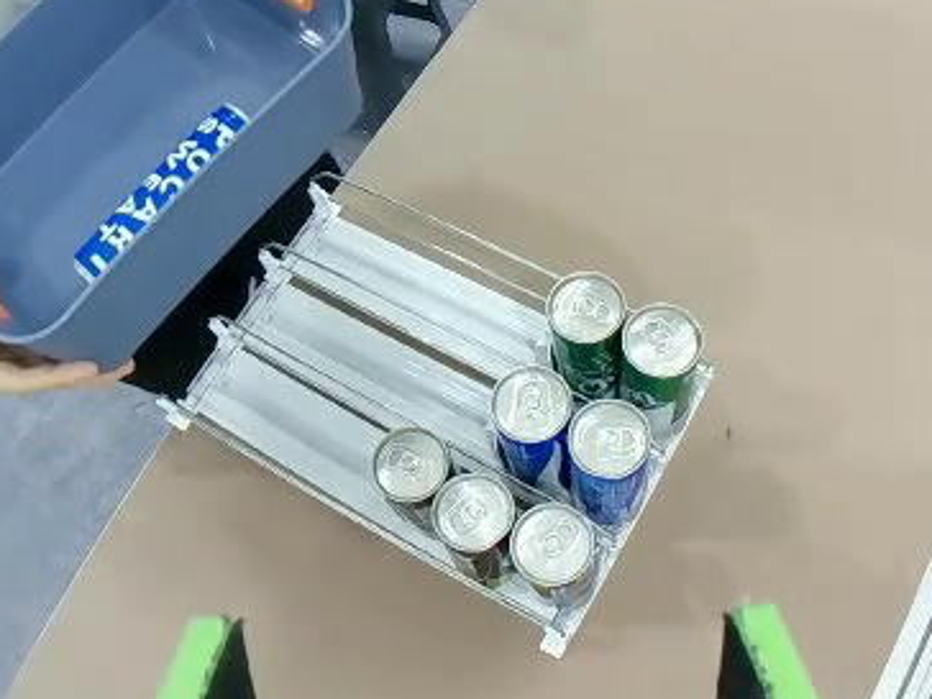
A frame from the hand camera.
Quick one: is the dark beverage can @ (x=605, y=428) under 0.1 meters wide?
yes

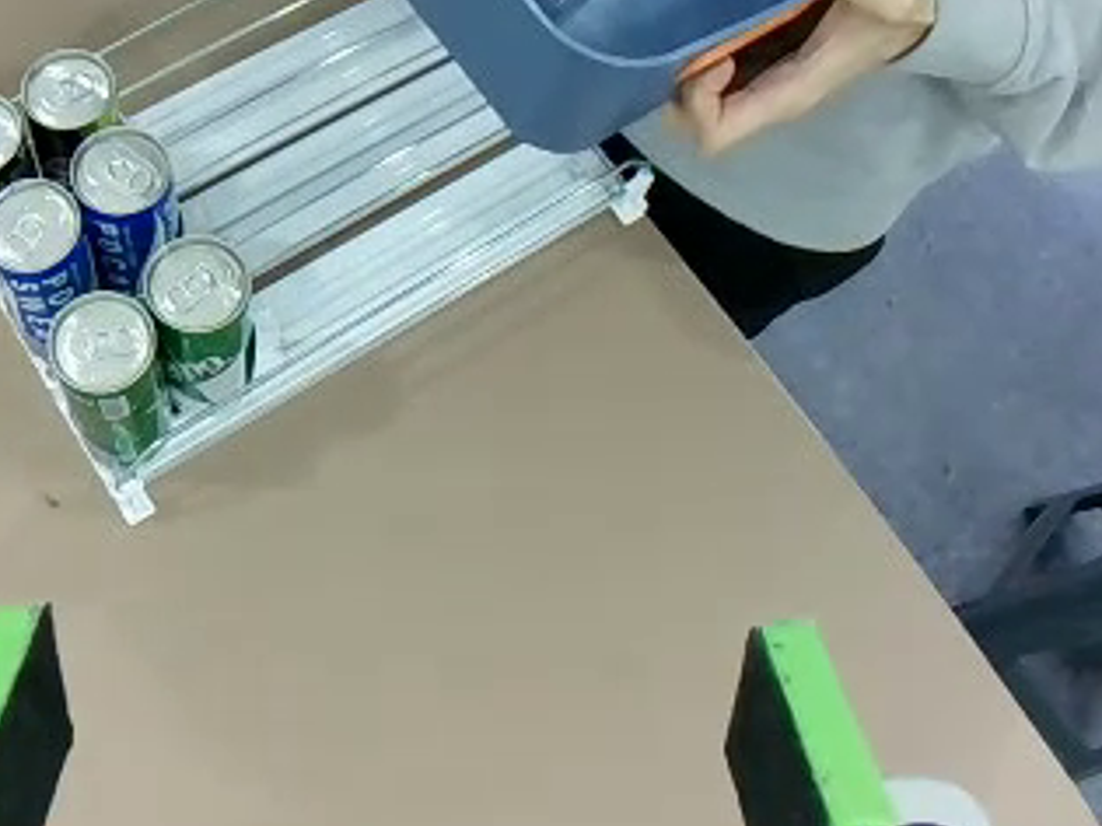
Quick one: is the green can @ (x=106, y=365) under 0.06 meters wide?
yes

